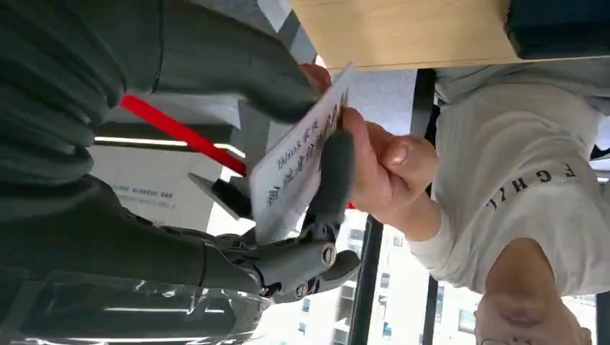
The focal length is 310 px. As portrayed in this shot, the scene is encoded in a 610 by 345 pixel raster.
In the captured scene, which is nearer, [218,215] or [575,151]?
[575,151]

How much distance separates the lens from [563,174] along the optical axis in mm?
618

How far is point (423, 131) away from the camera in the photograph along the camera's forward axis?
914mm

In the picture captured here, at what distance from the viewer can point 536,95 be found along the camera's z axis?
702 millimetres

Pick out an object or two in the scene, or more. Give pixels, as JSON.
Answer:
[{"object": "white printed card", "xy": [298, 162]}]

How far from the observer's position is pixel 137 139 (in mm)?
3360

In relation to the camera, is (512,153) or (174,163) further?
(174,163)

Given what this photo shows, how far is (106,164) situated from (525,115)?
383.3 centimetres

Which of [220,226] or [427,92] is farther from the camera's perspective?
[220,226]

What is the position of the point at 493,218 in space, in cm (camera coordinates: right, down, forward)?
(38.7, 9.1, 63.7)

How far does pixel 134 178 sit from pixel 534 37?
139.71 inches

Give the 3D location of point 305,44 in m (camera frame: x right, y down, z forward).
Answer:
(-0.001, -0.591, 1.403)

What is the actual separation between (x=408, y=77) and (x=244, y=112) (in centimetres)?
105.1

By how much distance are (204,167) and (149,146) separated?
0.786m

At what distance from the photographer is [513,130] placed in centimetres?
69.5

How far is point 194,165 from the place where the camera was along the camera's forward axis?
120.38 inches

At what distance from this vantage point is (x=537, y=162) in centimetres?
64.9

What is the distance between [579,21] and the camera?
1.166ft
